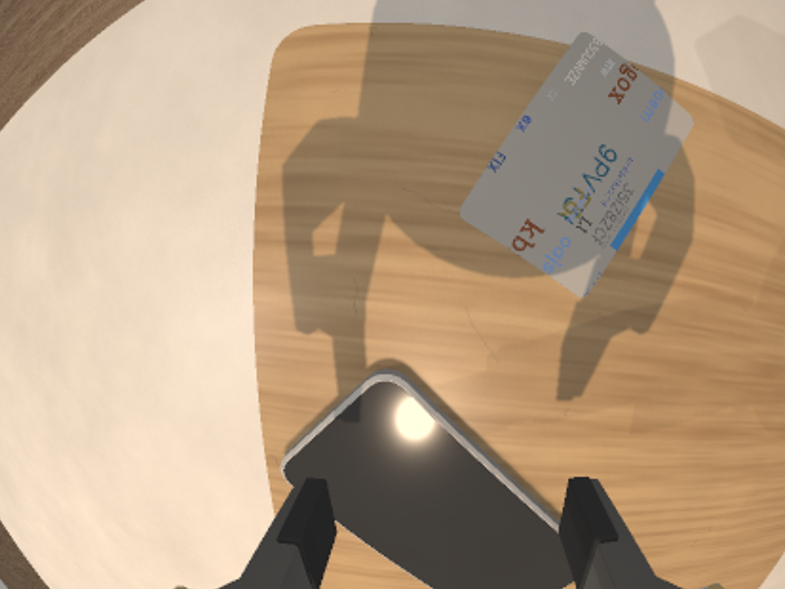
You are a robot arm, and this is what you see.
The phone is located 5 cm from the end effector's fingertips.
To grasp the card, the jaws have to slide right.
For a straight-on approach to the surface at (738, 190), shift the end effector 12 cm to the right and 10 cm up.
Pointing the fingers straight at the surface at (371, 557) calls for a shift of 4 cm to the left and 7 cm down.
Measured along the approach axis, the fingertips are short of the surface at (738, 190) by 4 cm.
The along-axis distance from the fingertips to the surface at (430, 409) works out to 4 cm.
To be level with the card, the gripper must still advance 4 cm.
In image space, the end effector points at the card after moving up.
